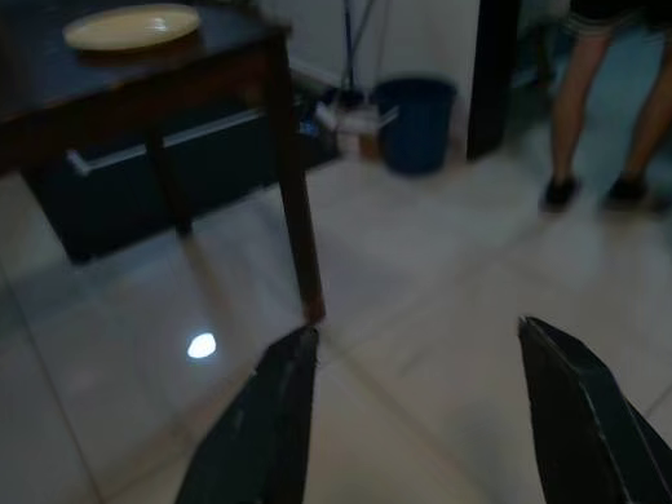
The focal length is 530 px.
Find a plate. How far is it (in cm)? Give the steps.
Location: (137, 27)
Edges: (65, 37), (200, 18)
Size in pixels = sqrt((200 - 65)^2 + (37 - 18)^2) = 136 px
Physical size: about 20.1 cm
Depth = focal length * physical size / size in pixels = 530 * 20.1 / 136 = 78.3 cm
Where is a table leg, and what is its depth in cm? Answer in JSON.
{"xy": [278, 93], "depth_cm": 85.9}
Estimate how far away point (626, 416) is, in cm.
7.7
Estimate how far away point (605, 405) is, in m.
0.078
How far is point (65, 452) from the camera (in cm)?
98.2
